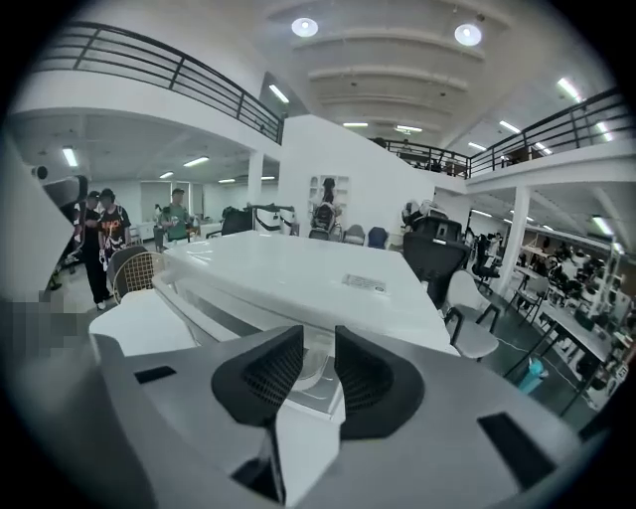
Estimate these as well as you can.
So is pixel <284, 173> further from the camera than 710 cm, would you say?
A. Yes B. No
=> B
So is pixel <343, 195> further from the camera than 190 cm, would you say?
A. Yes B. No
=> A
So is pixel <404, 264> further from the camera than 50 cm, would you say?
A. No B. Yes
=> A
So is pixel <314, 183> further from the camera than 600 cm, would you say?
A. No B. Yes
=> A
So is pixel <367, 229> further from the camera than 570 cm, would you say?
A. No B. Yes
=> A
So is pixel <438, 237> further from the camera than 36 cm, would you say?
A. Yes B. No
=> A
